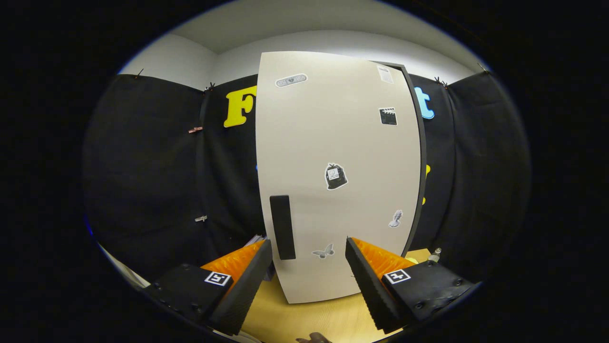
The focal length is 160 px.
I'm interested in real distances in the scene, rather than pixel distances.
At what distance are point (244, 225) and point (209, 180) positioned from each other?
426 millimetres

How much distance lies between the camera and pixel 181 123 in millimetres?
723

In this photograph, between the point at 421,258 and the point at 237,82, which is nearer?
the point at 421,258

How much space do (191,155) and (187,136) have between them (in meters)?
0.16

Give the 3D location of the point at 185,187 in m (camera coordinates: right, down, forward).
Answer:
(-0.783, 0.075, 0.773)

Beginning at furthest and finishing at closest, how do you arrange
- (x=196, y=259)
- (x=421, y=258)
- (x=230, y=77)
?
(x=230, y=77) > (x=196, y=259) > (x=421, y=258)

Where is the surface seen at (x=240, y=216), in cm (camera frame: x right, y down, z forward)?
(-45.4, 29.8, 95.0)

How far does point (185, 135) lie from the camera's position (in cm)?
77.3

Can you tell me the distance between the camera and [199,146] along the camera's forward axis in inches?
34.39

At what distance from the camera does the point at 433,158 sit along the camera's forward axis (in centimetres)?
74.9

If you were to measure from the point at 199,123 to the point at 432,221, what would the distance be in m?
1.88

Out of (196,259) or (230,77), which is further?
(230,77)

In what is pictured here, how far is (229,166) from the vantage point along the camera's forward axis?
36.34 inches

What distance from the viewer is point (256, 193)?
3.011 ft

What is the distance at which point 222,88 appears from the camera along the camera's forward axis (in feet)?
2.88

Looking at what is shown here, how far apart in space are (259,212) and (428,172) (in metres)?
1.12

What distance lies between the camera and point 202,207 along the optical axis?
2.892 ft

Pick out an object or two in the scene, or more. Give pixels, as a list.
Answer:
- shoe cabinet (333,191)
- light wooden tabletop (328,316)
- small clear bottle (435,255)
